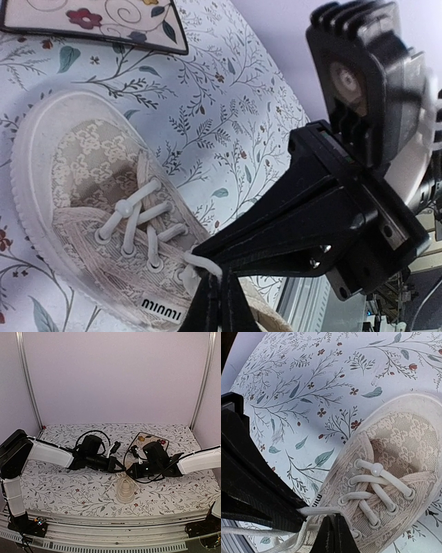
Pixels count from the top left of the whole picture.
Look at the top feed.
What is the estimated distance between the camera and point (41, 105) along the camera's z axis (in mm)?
102

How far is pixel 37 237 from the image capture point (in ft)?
0.311

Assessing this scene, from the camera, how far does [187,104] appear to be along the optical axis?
0.258 m

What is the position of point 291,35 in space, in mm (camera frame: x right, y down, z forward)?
(175, -307, 491)

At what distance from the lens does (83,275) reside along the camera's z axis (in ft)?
0.321

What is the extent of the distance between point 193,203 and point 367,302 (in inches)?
30.52

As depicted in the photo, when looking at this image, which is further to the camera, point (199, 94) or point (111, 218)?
point (199, 94)

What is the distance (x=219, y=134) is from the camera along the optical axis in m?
0.282

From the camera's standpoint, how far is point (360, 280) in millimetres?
102

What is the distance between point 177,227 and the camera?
133 mm

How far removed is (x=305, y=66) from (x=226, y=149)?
1.264 feet

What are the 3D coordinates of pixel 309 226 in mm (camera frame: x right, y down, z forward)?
(39, 27, 95)

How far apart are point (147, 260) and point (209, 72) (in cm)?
26.1

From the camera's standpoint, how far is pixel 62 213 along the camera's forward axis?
0.097 meters

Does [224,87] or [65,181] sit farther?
[224,87]

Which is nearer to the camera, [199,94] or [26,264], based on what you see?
[26,264]

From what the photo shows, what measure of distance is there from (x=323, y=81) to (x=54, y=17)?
220mm

